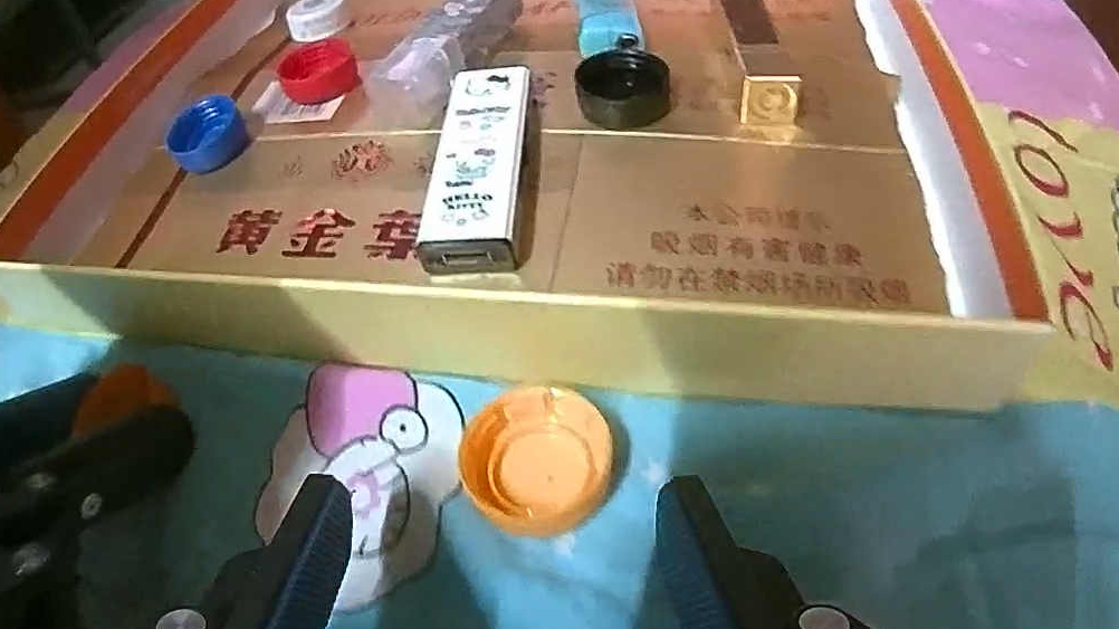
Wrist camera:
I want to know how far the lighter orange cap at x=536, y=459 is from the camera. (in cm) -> Estimated at 13.7 cm.
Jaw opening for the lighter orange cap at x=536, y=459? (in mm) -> Close to 32 mm.
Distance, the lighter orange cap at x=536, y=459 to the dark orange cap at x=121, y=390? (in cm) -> About 10.5 cm apart.
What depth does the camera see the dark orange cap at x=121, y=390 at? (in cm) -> Maybe 15.4 cm.
